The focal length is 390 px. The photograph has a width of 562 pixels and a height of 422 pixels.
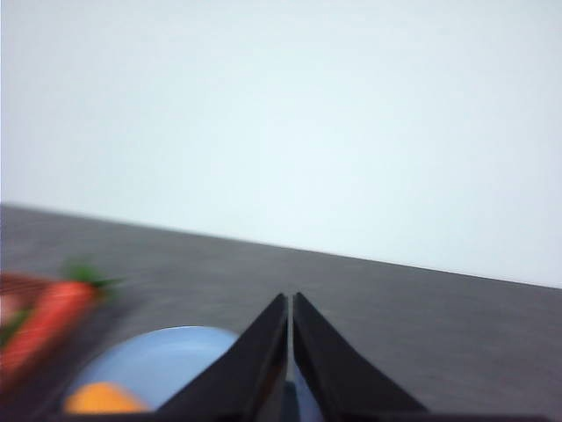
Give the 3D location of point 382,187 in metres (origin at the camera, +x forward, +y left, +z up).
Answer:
(0.731, -0.174, 0.041)

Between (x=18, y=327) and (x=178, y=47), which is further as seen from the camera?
(x=178, y=47)

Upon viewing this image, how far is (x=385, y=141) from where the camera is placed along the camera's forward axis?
0.700 m

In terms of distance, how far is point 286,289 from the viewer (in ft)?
2.222

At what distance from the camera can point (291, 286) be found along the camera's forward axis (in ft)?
2.263

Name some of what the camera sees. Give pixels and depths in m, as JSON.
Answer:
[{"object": "plate", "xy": [166, 366], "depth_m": 0.496}, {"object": "corn", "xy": [104, 400], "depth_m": 0.393}]

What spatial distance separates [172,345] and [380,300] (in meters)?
0.340

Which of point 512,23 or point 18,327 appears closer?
point 18,327

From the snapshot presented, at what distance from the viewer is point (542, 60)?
0.604m

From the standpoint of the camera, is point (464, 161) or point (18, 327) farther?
point (464, 161)

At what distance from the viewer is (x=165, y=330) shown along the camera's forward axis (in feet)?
1.694

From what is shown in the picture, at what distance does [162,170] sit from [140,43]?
9.56 inches

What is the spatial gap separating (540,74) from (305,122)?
1.237 feet

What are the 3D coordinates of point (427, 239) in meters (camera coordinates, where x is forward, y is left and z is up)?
(0.748, -0.262, -0.056)

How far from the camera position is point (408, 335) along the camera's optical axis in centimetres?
58.4

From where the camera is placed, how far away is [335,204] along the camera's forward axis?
0.762 metres

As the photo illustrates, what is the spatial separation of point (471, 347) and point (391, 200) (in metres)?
0.281

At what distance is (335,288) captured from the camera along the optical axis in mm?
688
